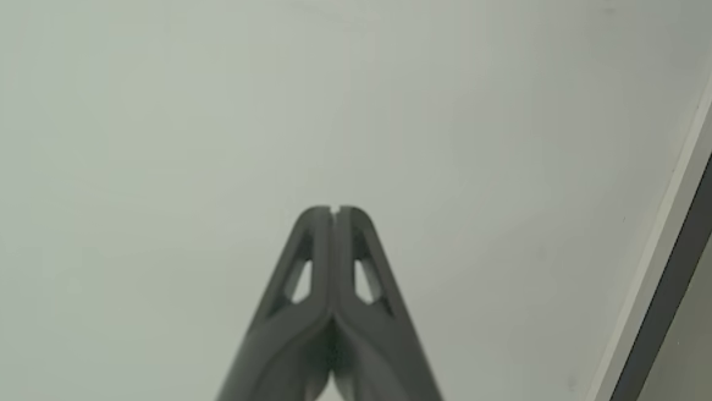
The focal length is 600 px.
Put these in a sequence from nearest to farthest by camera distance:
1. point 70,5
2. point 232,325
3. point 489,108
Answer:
point 70,5
point 489,108
point 232,325

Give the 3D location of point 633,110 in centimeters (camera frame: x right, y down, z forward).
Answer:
(27.8, -9.1, 60.4)

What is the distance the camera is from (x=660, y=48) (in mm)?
576

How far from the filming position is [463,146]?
23.90 inches

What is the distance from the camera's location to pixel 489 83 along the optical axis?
578 mm

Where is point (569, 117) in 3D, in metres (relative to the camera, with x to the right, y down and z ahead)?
(0.212, -0.084, 0.602)

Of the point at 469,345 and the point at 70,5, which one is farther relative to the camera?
the point at 469,345

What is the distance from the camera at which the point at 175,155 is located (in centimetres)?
58.7

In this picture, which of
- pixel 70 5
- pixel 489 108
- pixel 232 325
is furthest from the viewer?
pixel 232 325

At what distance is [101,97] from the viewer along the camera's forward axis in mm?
552

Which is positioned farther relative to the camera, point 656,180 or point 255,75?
point 656,180

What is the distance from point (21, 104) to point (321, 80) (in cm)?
28.5

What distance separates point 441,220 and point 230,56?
278mm

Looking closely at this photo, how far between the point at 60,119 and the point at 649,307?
0.680m

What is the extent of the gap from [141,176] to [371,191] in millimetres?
235

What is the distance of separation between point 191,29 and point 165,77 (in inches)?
2.07

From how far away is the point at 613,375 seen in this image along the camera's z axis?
2.505ft

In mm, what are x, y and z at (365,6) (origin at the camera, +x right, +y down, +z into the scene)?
(6, -176, 535)

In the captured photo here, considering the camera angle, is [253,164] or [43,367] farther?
[43,367]

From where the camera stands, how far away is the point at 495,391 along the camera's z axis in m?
0.770

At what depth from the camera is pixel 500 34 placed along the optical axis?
55.7cm

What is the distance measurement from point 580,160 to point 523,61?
0.130m

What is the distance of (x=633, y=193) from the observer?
2.135 ft
